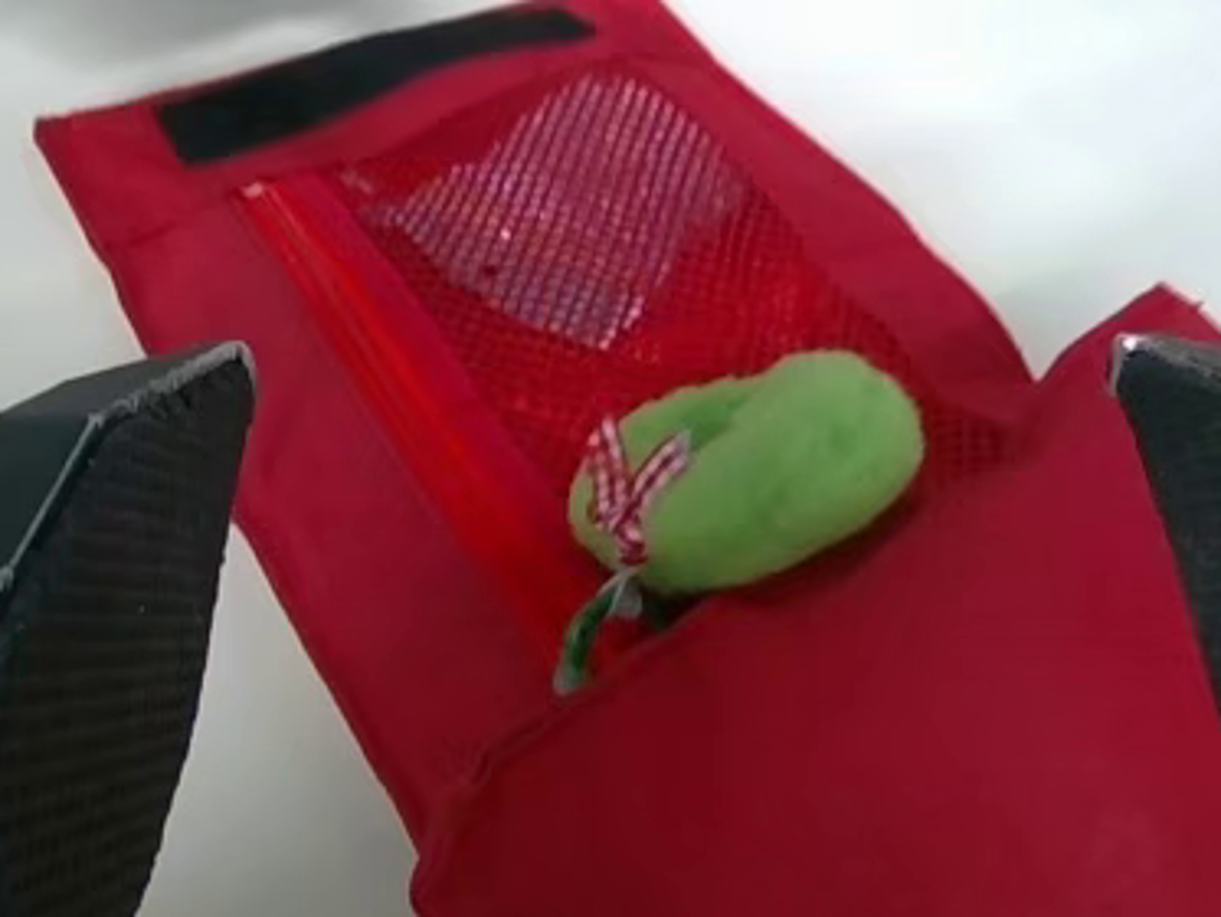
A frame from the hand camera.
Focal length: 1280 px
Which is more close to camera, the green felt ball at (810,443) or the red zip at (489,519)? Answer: green felt ball
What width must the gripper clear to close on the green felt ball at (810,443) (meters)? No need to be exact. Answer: 0.05
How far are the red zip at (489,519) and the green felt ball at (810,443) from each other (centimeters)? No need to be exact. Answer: 7
